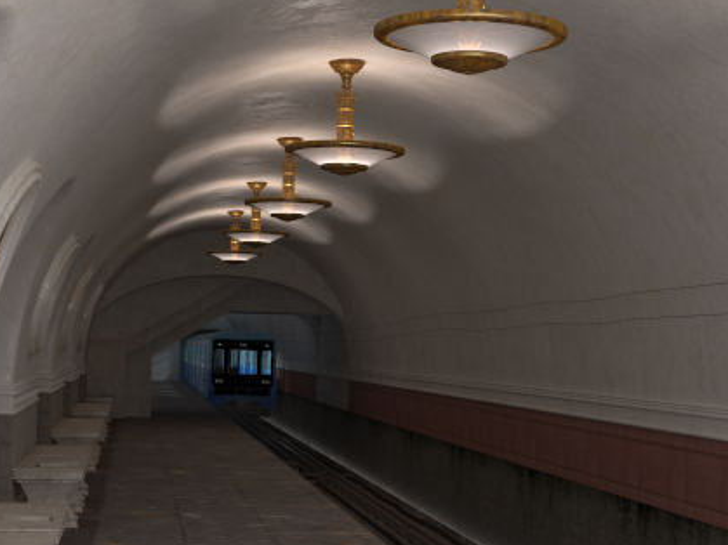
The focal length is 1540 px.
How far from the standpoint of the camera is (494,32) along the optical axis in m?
7.75

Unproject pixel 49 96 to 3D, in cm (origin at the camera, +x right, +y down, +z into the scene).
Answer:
(-164, -92, 799)

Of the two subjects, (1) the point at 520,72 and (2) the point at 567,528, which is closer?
(1) the point at 520,72

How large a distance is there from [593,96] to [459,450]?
11274 millimetres

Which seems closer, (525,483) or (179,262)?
(525,483)

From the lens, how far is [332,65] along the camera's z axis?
12866 millimetres

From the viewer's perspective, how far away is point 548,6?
1015cm

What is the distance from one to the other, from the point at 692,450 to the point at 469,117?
11.9 ft

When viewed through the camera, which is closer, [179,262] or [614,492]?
[614,492]

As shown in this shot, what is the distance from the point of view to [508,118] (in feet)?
44.1

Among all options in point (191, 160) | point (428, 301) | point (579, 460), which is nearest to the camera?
point (579, 460)

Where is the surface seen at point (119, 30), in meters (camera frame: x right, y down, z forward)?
(-1.30, -1.29, 8.19)

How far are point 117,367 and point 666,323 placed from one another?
2149 cm

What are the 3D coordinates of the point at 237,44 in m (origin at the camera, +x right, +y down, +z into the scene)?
(-0.92, -1.65, 11.15)

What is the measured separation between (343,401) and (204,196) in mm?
11088

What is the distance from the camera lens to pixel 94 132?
10723mm

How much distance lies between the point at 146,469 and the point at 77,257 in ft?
9.85

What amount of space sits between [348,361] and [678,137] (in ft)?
73.4

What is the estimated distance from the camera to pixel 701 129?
10557mm

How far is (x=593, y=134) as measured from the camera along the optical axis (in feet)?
40.4

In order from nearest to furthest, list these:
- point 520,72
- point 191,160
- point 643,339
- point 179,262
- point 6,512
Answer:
point 6,512 < point 520,72 < point 643,339 < point 191,160 < point 179,262

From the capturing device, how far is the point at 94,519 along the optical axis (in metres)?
13.8

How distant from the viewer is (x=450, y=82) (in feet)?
43.0
